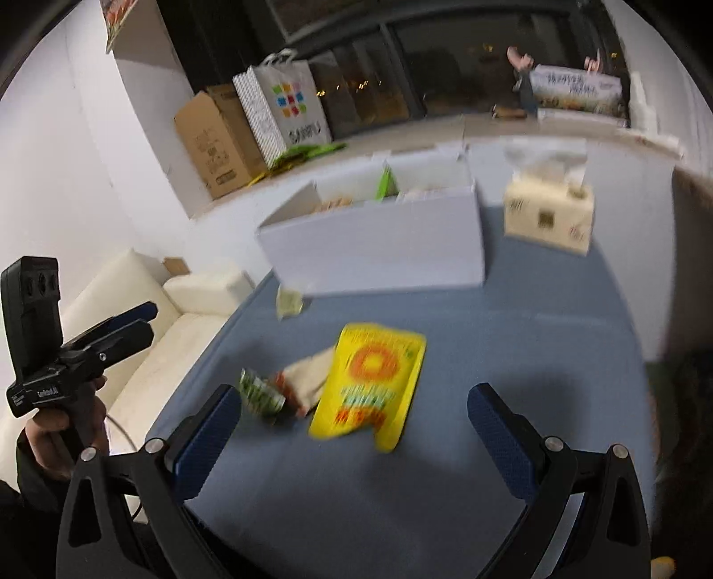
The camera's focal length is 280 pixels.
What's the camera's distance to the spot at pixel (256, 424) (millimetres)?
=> 257 millimetres.
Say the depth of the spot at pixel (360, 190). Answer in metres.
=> 0.459 metres.
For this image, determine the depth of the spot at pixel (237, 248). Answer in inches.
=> 32.9 inches.
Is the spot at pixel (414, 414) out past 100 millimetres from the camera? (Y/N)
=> Y.
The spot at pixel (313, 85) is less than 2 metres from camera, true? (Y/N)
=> Y.
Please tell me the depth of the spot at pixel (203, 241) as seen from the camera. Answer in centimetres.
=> 88.7 centimetres.
